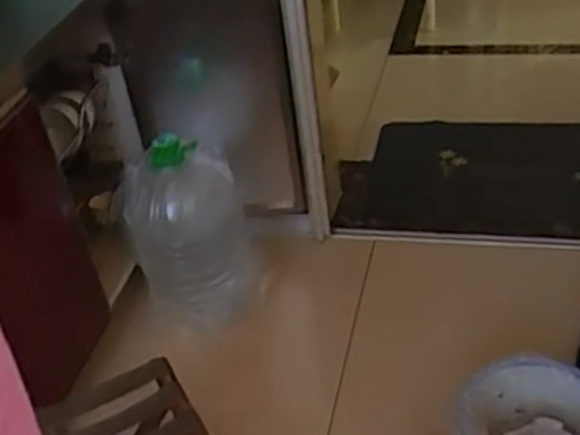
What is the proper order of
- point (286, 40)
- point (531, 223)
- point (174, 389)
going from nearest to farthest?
point (174, 389), point (286, 40), point (531, 223)

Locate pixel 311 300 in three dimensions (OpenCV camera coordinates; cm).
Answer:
(5.1, 19.9, 187.9)

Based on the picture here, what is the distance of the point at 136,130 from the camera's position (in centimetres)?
169.9

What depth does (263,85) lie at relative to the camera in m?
1.711

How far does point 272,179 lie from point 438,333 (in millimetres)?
529

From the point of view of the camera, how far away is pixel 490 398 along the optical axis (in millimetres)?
1270

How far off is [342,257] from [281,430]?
435mm

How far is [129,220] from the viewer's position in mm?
1644

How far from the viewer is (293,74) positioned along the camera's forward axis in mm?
1709

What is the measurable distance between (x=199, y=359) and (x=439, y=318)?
1.892 feet

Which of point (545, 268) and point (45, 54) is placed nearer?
point (45, 54)

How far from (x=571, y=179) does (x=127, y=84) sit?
1.156 metres

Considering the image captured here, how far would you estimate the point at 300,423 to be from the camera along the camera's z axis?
184.0 cm

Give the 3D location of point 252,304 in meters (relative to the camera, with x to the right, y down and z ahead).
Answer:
(-0.090, 0.208, 1.875)

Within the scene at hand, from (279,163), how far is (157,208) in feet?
1.070

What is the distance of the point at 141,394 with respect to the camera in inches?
52.19

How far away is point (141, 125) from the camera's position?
1.723 meters

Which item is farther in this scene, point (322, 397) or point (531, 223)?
point (531, 223)

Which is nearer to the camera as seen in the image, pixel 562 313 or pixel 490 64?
pixel 562 313

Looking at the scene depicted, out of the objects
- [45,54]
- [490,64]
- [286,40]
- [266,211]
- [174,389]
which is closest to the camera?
[174,389]

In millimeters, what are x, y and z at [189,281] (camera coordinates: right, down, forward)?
(-209, 132, 1633)

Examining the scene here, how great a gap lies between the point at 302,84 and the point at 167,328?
0.619 m

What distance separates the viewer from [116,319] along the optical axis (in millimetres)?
1761
